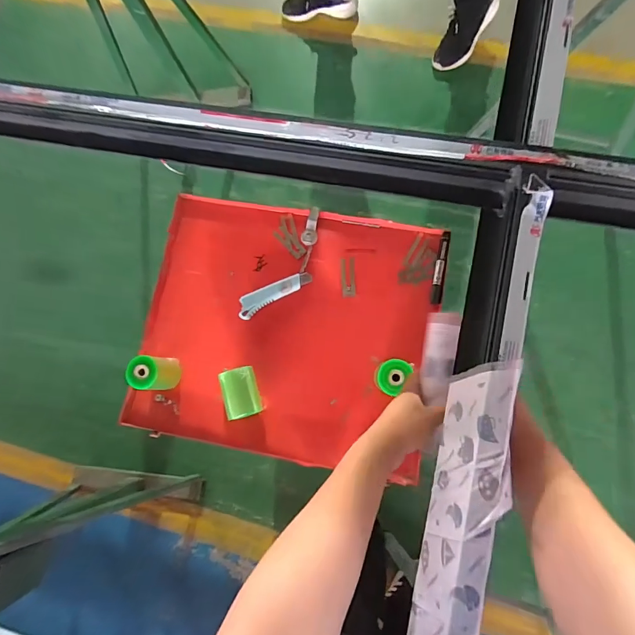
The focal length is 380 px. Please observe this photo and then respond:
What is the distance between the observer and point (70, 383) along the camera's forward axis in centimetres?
174.3

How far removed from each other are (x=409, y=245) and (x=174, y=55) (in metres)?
1.26

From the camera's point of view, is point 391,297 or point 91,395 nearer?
point 391,297

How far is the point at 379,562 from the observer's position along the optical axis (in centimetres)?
106.3

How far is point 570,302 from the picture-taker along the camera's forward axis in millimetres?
1412

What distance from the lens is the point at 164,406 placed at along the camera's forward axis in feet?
2.44

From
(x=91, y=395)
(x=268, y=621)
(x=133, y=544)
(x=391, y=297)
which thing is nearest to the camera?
(x=268, y=621)

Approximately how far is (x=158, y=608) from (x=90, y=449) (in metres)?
0.81

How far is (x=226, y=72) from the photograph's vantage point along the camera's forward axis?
149.9cm

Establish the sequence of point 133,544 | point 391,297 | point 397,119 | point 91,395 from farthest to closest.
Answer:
1. point 91,395
2. point 397,119
3. point 133,544
4. point 391,297

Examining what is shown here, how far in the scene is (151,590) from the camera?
4.221 ft

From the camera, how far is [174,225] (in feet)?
2.60

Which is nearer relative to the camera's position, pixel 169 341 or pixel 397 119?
pixel 169 341

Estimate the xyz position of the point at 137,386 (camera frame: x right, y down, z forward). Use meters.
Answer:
(-0.313, 0.120, 0.657)

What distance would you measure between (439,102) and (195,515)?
1.80 m

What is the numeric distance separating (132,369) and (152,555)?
3.305 ft

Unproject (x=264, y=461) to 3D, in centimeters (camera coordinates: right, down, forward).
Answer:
(-20.2, 54.5, 142.4)

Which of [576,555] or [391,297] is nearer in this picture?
[576,555]

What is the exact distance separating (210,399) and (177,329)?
15.0 cm

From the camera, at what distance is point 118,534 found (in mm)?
1313

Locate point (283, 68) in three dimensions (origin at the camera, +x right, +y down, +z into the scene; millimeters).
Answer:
(-138, -1025, 1561)

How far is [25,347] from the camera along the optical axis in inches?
62.14

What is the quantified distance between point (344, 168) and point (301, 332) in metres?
0.36
